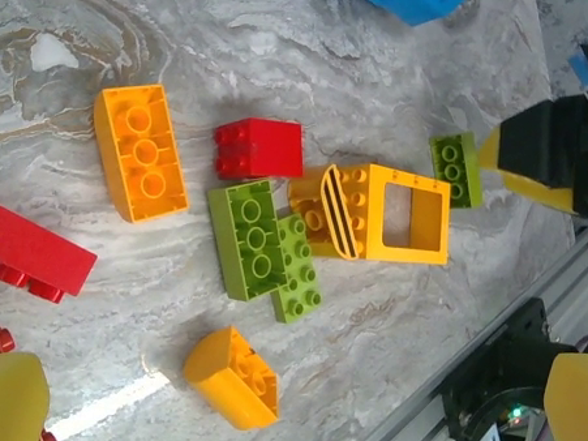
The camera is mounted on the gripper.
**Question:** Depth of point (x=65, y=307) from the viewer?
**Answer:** Point (x=65, y=307) sits about 0.240 m away.

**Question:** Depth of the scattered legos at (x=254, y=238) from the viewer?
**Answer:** The scattered legos at (x=254, y=238) sits about 0.295 m away.

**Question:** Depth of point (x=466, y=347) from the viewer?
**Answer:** Point (x=466, y=347) sits about 0.475 m away.

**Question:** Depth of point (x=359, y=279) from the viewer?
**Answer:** Point (x=359, y=279) sits about 0.379 m away.

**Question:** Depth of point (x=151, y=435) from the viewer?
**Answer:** Point (x=151, y=435) sits about 0.269 m away.

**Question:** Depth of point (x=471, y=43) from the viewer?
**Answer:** Point (x=471, y=43) sits about 0.496 m away.

